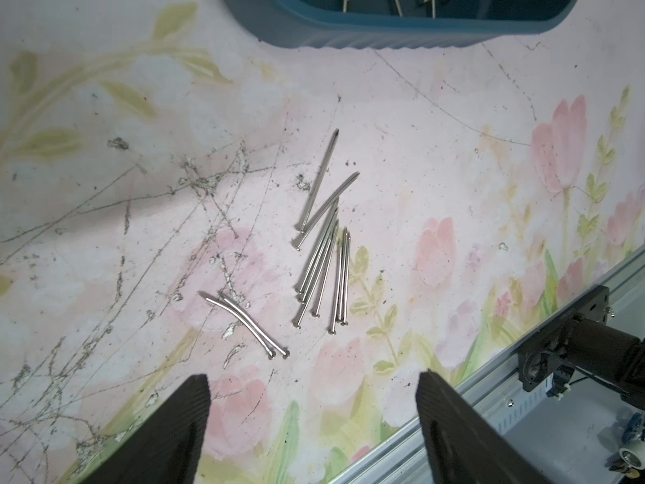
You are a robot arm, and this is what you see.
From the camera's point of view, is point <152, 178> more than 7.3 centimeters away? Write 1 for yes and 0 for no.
1
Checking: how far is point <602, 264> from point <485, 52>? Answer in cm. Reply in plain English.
38.8 centimeters
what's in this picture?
a bunch of metal nails lying on a scratched, flower-patterned surface, with a dark gripper's fingers at the bottom and part of a blue container at the top.
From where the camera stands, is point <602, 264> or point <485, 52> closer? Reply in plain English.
That's point <485, 52>.
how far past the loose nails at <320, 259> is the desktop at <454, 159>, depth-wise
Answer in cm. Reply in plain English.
Close to 4.0 centimeters.
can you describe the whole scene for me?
several silver nails are scattered in loose groups on a worn pale surface printed with pink flowers and green leaves. a blue container with a few thin metal pieces in it sits at the top edge, and two dark gripper fingers reach in from the bottom. on the right there's a metal rail along the edge with a black piece of hardware attached.
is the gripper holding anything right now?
no, nothing
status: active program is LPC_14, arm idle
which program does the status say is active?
LPC_14
